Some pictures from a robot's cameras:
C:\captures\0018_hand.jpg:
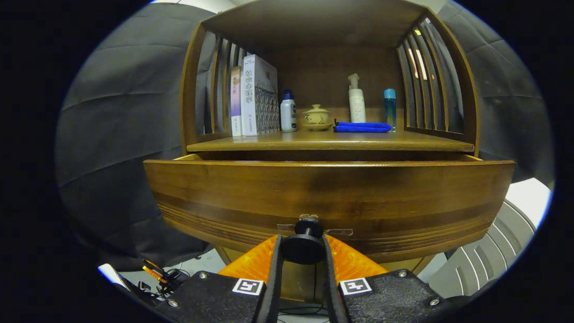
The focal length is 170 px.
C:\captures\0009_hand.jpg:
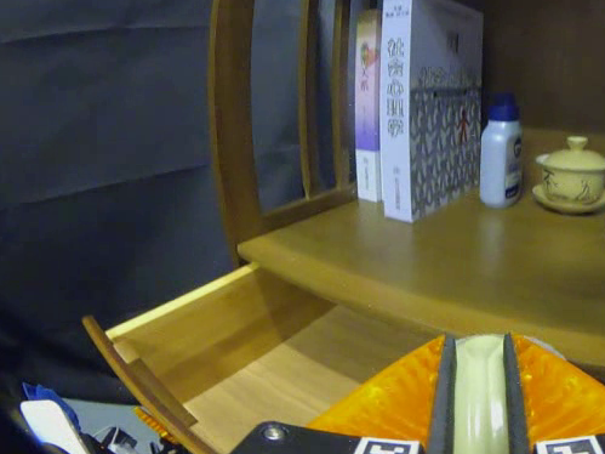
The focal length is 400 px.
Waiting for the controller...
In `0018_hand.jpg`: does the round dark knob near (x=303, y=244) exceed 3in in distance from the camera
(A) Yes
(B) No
A
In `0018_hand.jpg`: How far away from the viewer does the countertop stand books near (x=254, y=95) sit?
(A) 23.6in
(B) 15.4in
B
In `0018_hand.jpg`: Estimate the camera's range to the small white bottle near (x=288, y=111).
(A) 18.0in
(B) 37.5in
A
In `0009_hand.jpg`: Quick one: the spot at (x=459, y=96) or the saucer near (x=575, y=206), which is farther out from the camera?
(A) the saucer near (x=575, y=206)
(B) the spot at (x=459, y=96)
B
